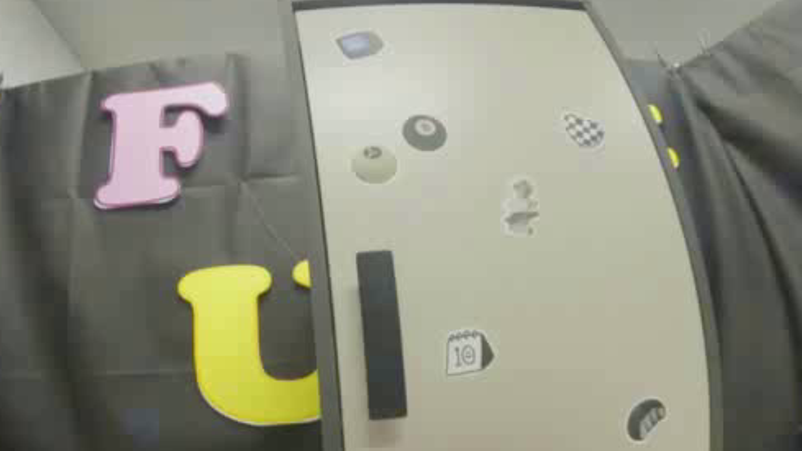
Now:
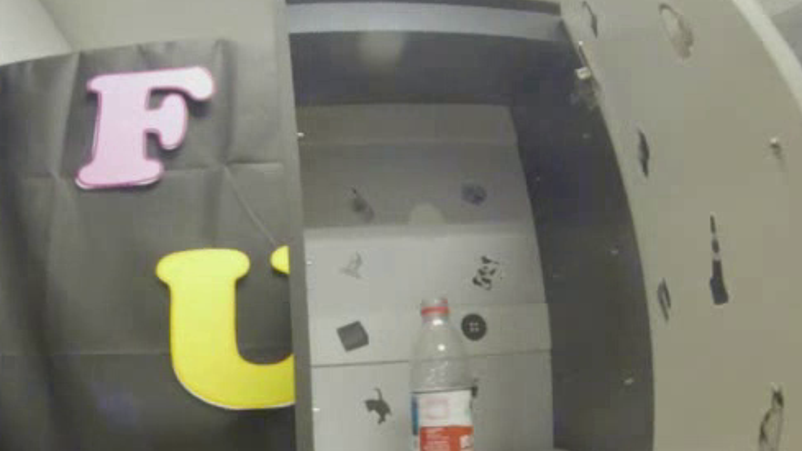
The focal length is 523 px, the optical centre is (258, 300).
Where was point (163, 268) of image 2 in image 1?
[184, 285]
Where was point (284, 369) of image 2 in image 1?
[309, 384]
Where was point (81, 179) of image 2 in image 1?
[99, 199]
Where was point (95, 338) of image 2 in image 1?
[119, 358]
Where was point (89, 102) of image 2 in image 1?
[104, 121]
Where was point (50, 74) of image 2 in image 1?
[63, 95]
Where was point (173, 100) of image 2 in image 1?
[187, 117]
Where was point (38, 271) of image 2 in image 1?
[59, 292]
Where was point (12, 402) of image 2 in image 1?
[37, 424]
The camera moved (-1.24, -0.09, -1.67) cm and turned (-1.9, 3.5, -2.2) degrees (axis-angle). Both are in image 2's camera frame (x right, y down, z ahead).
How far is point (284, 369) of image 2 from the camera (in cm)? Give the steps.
Same point in image 1: (309, 384)
Lens distortion: too large to triangulate
Depth by eye ≈ 80.4 cm
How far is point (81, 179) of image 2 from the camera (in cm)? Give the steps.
Same point in image 1: (99, 199)
Lens distortion: too large to triangulate
Depth by eye ≈ 95.0 cm
